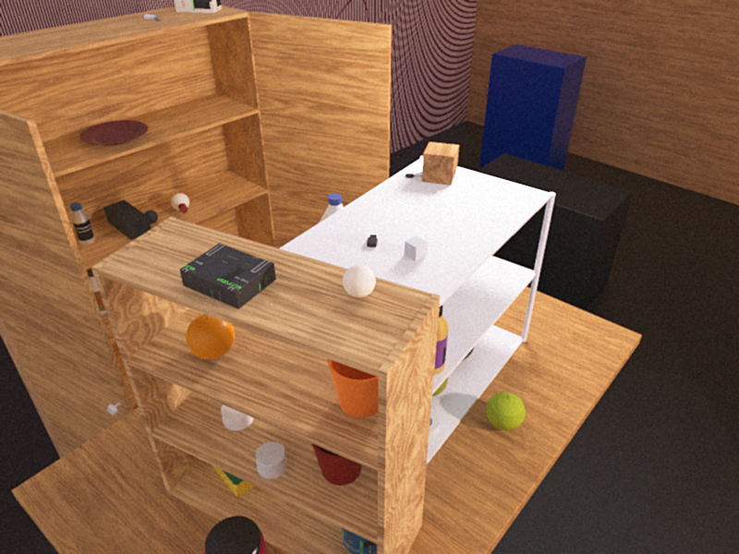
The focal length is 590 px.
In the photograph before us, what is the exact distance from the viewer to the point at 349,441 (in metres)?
0.75

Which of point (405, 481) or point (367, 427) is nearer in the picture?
point (367, 427)

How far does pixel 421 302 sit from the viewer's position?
28.28 inches

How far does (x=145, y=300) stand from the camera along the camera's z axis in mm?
875

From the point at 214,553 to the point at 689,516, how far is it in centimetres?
179.0

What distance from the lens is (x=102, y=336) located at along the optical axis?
1.32 meters

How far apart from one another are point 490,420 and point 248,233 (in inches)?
55.49

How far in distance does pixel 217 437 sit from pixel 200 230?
342 millimetres

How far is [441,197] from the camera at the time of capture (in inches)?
46.02

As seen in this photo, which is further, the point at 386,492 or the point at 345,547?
the point at 345,547

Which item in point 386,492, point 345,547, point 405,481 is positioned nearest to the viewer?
point 386,492

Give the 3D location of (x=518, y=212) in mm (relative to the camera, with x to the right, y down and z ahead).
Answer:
(282, -121, 1116)

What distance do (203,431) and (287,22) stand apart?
4.046 feet

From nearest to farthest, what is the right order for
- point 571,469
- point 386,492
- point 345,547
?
point 386,492
point 345,547
point 571,469

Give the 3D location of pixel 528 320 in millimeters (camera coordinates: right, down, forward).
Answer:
(367, 101, 1361)

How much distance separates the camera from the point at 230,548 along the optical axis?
858mm

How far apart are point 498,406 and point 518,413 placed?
40 millimetres

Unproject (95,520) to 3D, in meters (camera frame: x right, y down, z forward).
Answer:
(-0.476, 0.423, 1.027)

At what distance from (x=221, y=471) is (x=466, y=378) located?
1.795 feet

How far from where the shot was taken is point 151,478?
3.594 feet

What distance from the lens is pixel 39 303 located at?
1397mm

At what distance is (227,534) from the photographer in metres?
0.88
